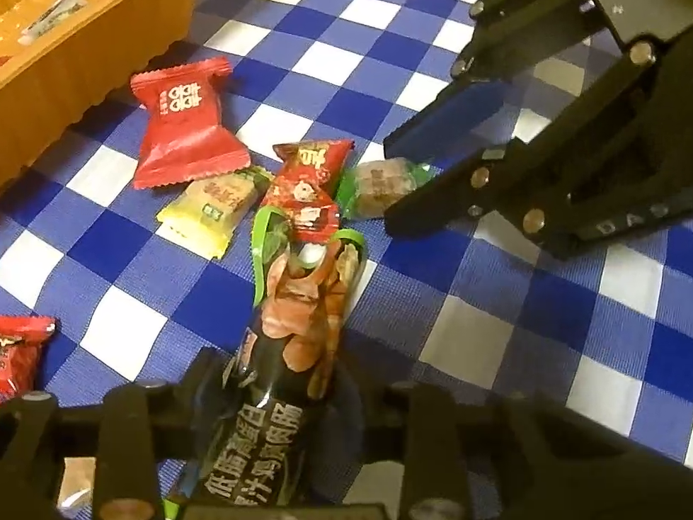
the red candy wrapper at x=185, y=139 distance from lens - 8 inches.
